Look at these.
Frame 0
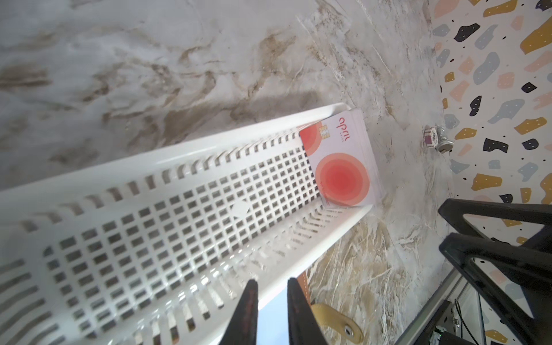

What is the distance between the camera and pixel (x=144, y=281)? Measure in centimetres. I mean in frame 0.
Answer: 12.5 cm
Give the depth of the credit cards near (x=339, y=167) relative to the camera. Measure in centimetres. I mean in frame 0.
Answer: 19.3 cm
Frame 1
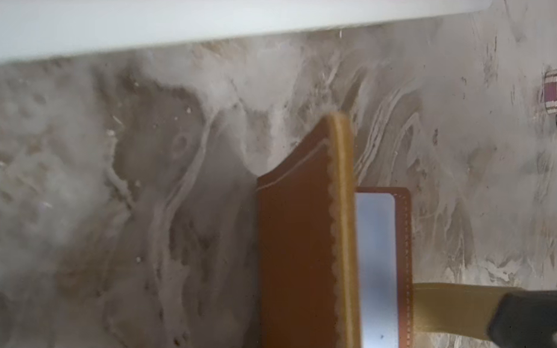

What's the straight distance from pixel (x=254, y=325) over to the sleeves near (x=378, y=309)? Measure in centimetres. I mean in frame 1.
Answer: 5.5 cm
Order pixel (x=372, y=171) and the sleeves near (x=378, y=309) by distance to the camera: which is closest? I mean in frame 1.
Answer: the sleeves near (x=378, y=309)
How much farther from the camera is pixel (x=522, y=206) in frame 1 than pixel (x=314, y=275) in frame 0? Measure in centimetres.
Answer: 15.9 cm
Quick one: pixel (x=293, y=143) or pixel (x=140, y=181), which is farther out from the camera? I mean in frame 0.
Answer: pixel (x=293, y=143)
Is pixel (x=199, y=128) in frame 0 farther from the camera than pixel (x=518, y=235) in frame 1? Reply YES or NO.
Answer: NO
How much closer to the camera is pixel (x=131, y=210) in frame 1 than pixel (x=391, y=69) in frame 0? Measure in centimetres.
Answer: 23.1 cm
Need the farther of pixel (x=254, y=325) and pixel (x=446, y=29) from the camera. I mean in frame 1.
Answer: pixel (x=446, y=29)
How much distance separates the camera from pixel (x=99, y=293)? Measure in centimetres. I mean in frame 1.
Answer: 9.8 cm
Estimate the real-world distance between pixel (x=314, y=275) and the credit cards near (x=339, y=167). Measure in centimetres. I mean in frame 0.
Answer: 11.2 cm
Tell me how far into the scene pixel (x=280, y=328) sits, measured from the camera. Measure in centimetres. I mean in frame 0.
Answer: 17.2 cm
